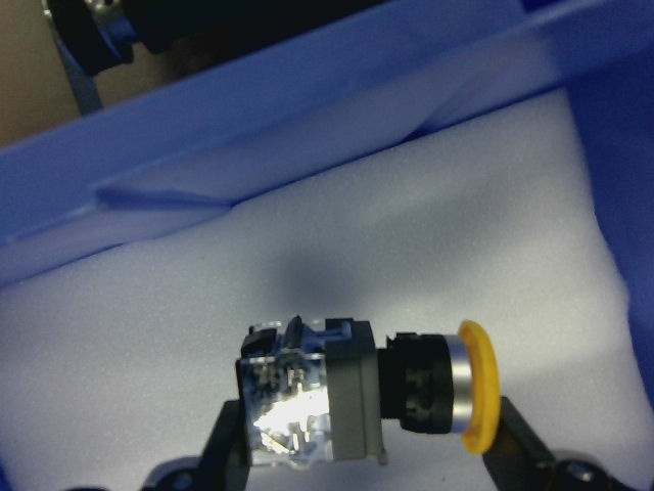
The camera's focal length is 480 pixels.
The depth of the spot at (453, 82) is 9.7 cm.
The spot at (117, 228) sits 11.6 cm from the camera.
The depth of the spot at (207, 237) exceeds that of the spot at (513, 47) by 10.0 cm.
Between the spot at (438, 39) and the spot at (461, 414), the nearer to the camera turns out to be the spot at (438, 39).
Seen from the camera, the spot at (167, 202) lies at a depth of 11.1 cm.
